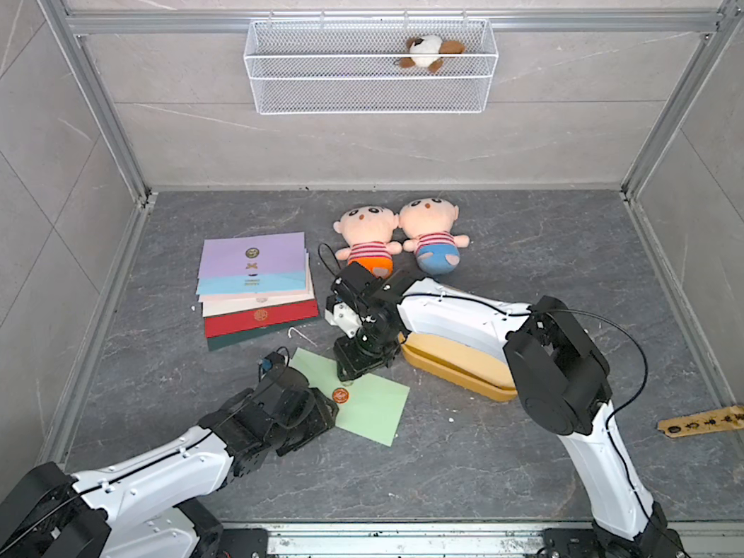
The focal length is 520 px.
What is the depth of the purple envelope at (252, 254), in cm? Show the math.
Actual size ≈ 22.3 cm
Edges: (199, 258), (304, 251)
Size in pixels = √((304 - 199)² + (258 - 251)²) = 105 px
Distance from the camera = focal length × actual size / size in pixels = 520 × 22.3 / 105 = 110.4 cm
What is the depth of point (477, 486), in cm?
81.6
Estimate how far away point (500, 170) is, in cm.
124.3
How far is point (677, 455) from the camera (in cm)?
84.6
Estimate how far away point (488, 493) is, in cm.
81.1
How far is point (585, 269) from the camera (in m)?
1.082
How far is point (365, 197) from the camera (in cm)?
121.8
